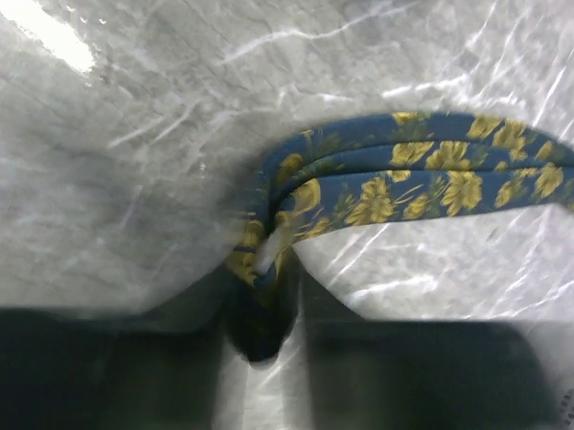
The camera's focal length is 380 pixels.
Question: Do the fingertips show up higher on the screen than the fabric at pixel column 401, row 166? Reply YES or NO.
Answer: NO

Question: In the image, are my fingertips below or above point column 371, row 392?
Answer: above

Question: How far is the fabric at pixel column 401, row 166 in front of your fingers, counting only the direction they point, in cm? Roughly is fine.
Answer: 8

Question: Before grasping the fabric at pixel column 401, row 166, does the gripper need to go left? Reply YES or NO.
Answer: NO

